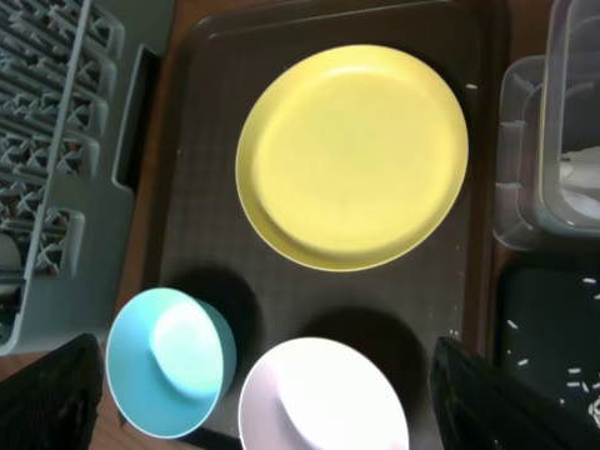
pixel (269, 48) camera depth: 15.3 inches
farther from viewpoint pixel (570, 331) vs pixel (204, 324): pixel (204, 324)
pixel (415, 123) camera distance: 13.0 inches
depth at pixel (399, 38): 13.7 inches
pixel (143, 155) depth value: 16.6 inches
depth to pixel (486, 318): 11.7 inches
